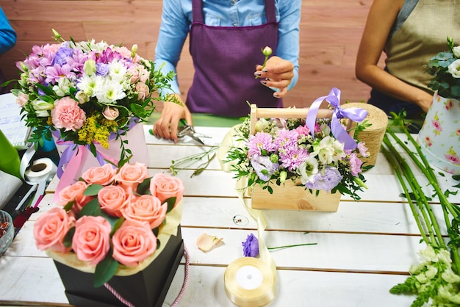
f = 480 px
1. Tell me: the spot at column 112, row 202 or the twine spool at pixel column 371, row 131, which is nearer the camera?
Between the spot at column 112, row 202 and the twine spool at pixel column 371, row 131, the one more in the foreground is the spot at column 112, row 202.
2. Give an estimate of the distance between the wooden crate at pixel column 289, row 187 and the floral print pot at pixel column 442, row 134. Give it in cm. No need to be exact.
Between the wooden crate at pixel column 289, row 187 and the floral print pot at pixel column 442, row 134, the distance is 40cm.
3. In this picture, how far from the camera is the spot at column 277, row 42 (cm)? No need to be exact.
The estimated depth of the spot at column 277, row 42 from the camera is 149cm.
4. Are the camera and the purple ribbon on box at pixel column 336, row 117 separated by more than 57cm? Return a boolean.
true
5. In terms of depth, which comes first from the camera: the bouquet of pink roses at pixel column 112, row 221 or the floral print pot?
Measured from the camera, the closer of the bouquet of pink roses at pixel column 112, row 221 and the floral print pot is the bouquet of pink roses.
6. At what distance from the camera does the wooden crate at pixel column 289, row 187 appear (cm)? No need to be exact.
As far as I can tell, the wooden crate at pixel column 289, row 187 is 99cm from the camera.
